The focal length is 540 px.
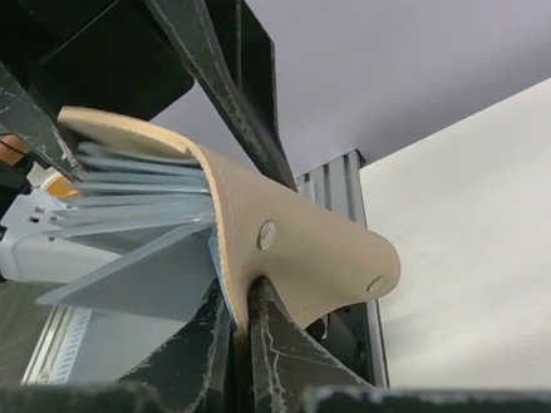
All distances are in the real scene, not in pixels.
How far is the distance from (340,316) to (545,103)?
31.0 cm

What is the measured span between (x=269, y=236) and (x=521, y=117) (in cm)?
53.9

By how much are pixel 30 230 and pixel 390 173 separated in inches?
16.19

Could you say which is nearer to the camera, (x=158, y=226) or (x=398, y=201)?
(x=158, y=226)

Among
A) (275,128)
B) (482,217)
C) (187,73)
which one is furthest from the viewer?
(482,217)

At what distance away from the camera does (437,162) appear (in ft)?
2.020

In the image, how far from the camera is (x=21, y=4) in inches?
6.90

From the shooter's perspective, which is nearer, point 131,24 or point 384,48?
point 131,24

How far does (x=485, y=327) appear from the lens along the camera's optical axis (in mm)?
446

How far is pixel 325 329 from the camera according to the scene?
0.438 meters

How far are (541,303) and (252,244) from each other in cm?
38.2

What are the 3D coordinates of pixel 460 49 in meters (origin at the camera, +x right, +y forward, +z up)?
(0.209, 0.635, 0.178)

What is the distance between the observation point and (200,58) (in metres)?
0.164

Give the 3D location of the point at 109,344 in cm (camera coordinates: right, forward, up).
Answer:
(-23.3, 74.2, -19.4)

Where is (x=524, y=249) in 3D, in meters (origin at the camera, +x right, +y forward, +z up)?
(0.214, 0.477, -0.037)

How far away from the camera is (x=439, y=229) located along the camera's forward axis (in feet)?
1.799

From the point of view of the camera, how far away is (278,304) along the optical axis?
117mm

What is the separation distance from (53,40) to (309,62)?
487mm

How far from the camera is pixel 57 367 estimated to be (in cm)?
78.3

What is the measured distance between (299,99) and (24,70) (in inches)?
20.76

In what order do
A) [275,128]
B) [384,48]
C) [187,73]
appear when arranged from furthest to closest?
[384,48] > [187,73] > [275,128]

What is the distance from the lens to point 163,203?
0.429 ft

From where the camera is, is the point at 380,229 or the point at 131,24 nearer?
the point at 131,24
